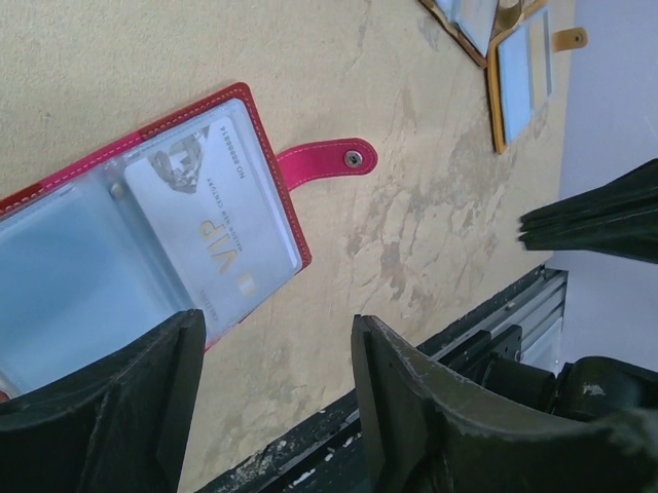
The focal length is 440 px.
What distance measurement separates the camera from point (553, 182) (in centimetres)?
59.7

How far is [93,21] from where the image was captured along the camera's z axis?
156 mm

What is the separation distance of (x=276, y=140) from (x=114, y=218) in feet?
0.32

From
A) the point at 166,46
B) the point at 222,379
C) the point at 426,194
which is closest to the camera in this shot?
the point at 166,46

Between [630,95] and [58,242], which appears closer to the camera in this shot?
[58,242]

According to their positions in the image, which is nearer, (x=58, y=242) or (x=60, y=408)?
(x=60, y=408)

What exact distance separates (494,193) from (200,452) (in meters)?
0.36

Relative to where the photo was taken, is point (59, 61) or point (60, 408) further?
point (59, 61)

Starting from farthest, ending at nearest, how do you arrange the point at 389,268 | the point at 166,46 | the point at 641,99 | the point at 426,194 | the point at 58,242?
the point at 641,99 > the point at 426,194 > the point at 389,268 > the point at 166,46 > the point at 58,242

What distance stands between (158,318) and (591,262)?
0.66 metres

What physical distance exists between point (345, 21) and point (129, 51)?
13.8 centimetres

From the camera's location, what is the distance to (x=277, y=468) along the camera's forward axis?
0.27 m

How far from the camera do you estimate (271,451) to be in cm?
26.3

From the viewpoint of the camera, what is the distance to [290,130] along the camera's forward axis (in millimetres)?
238

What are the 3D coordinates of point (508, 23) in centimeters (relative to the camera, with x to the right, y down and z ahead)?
(15.7, -19.7, 39.9)

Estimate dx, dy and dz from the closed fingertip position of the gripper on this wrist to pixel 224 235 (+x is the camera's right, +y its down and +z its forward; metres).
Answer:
(-0.031, -0.030, 0.054)

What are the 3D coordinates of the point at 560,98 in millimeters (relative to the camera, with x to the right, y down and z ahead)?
(288, -186, 571)

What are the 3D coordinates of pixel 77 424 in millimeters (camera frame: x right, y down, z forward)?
(-37, 27, 63)

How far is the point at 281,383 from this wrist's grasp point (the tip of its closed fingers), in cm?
12.6

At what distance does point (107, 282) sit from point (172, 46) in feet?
0.33

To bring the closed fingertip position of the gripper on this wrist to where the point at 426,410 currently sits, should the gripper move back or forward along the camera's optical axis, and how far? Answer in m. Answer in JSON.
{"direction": "back", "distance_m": 0.074}

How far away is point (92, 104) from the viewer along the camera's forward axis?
160mm

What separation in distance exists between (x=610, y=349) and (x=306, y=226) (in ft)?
2.01

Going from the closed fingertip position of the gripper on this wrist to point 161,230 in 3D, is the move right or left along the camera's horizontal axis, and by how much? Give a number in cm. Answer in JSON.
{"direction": "left", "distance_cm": 5.2}

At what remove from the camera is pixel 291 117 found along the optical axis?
23.6 centimetres

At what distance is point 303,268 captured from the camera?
0.25 meters

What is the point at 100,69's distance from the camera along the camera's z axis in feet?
0.53
